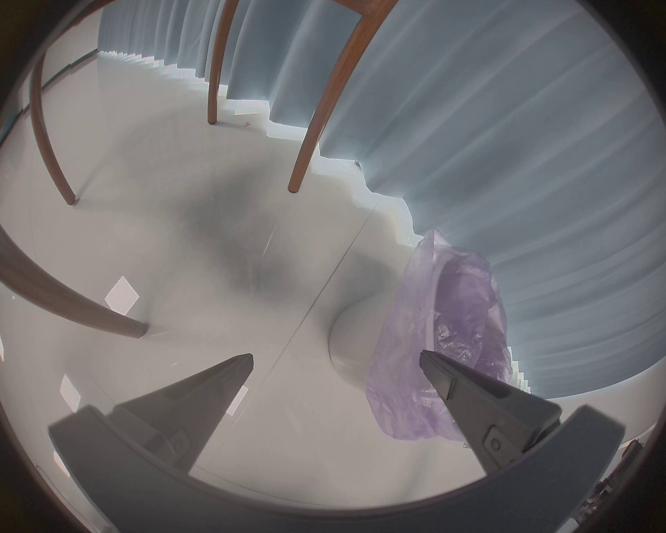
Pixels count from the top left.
The point at (383, 238) and the point at (318, 231): which of them is farther from the lens? Reply in plain English.
The point at (383, 238), I'd say.
Which one is less deep in the scene, the point at (470, 184) or the point at (359, 195)? Reply in plain English.
That would be the point at (470, 184).
does the camera sit more than 30cm from the point at (338, 221)
Yes or no?
Yes.
is the camera less than 47cm away from the point at (257, 193)
Yes or no?
Yes.
